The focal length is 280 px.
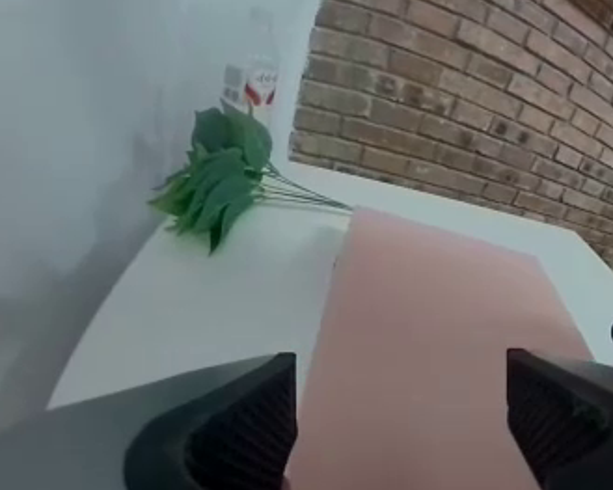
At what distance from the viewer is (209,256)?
0.292 metres

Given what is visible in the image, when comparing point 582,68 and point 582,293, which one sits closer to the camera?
point 582,293

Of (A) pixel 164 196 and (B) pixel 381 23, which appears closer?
(A) pixel 164 196

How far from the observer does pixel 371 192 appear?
0.449 meters

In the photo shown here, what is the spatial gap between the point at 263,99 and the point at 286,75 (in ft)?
0.786

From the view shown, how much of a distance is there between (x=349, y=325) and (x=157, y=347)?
146 millimetres

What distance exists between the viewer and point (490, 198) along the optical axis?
684 millimetres

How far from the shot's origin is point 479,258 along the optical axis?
25.0 cm

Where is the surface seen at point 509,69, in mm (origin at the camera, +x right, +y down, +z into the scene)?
(451, -427, 469)

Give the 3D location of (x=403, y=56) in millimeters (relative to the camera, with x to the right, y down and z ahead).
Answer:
(185, -415, 511)

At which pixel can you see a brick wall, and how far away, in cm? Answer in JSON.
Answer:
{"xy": [522, 68], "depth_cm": 45.6}

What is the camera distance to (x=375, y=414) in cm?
13.4

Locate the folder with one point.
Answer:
(420, 440)

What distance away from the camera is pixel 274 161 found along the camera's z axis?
47.7cm

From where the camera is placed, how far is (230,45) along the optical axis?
37.2 centimetres

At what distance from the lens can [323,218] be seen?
0.371 m

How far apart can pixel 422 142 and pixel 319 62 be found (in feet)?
1.010

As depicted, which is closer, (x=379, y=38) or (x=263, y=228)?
(x=263, y=228)

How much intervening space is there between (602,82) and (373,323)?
3.008 feet
